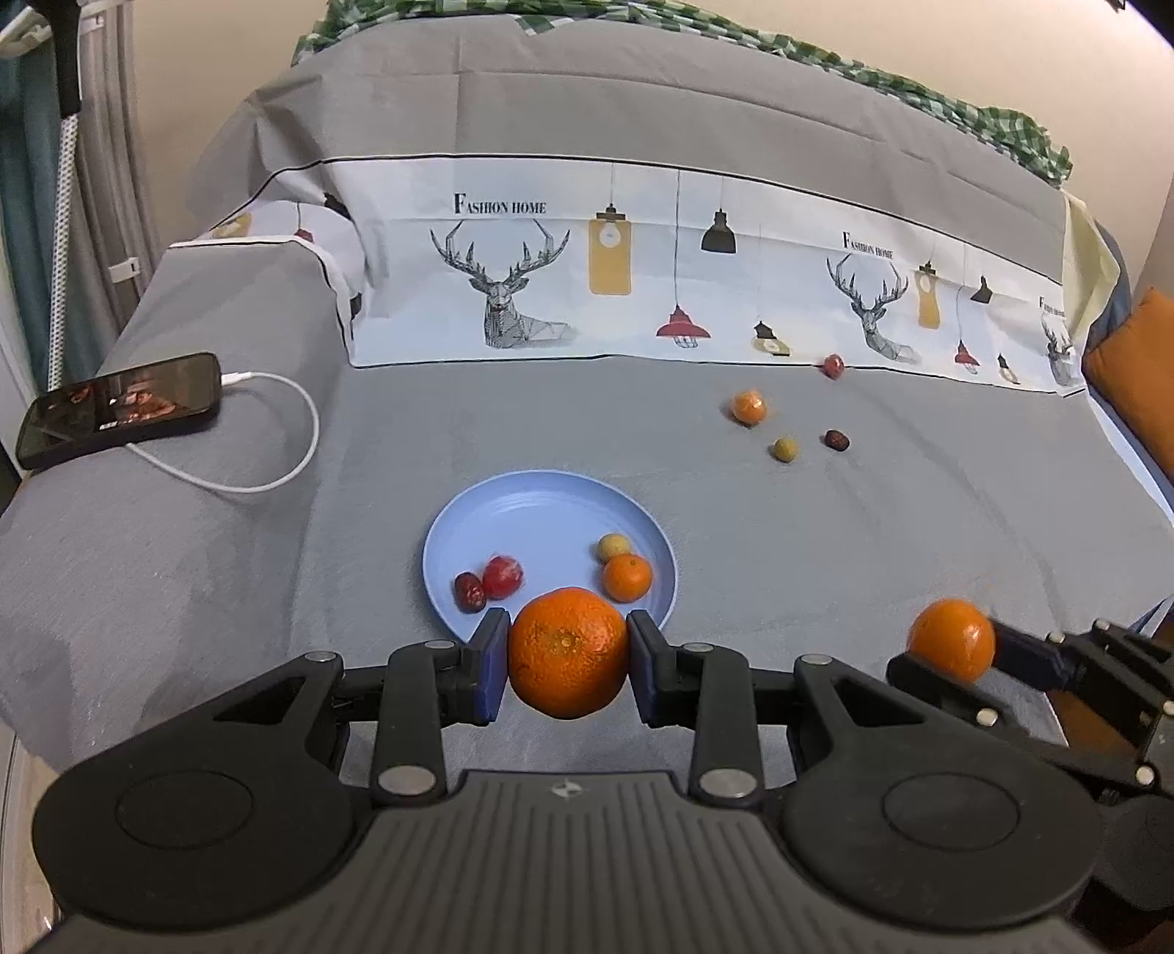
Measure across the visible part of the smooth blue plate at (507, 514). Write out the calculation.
Actual size ≈ 20.2 cm
Opposite edges: (421, 560), (668, 542)
Apparent size = √((668 − 421)² + (560 − 542)²) = 248 px
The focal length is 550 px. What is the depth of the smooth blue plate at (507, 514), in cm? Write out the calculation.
Distance = focal length × actual size / apparent size = 550 × 20.2 / 248 = 44.8 cm
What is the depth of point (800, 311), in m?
0.789
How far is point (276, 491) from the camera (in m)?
0.351
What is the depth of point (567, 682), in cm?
12.2
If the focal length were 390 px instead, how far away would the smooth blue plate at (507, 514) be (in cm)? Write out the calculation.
Distance = focal length × actual size / apparent size = 390 × 20.2 / 248 = 31.8 cm
